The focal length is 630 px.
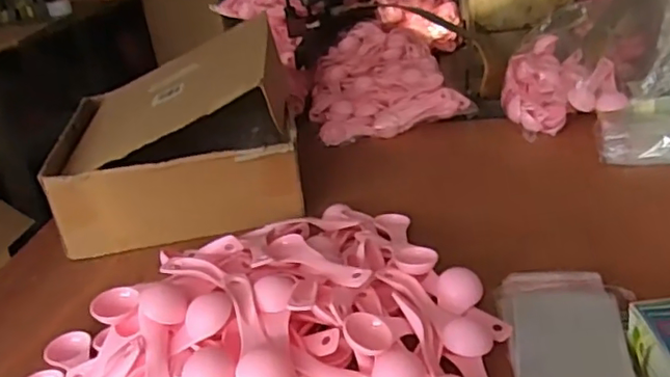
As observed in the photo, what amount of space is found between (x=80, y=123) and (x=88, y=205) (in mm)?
189

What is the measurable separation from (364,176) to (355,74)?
0.260 meters

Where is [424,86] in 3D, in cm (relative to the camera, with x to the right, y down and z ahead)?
(13.4, -15.3, 94.5)

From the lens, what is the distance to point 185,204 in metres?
0.689

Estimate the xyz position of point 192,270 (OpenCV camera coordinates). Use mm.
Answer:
(-113, 65, 500)

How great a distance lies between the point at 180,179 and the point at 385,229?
224 millimetres

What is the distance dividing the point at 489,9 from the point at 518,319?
0.799 m

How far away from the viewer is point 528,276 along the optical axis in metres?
0.560

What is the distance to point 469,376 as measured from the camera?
45.4cm

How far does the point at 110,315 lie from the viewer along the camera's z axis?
1.632 feet

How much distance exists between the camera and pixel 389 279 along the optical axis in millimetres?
538

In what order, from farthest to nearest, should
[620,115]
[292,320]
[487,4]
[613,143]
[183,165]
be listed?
[487,4] → [620,115] → [613,143] → [183,165] → [292,320]

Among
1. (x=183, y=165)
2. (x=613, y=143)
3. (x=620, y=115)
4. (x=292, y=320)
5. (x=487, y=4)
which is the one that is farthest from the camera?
(x=487, y=4)

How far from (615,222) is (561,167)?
5.09 inches

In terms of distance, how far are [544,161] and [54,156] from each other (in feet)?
1.931

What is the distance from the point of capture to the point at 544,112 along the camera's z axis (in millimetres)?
827

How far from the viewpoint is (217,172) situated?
0.671 meters

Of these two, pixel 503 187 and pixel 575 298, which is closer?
pixel 575 298

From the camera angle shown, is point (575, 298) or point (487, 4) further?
point (487, 4)

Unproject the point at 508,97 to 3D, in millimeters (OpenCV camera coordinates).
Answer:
(239, -126, 863)

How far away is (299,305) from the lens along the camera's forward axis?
457 mm

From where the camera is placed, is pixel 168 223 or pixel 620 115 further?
pixel 620 115

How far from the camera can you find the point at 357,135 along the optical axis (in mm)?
913
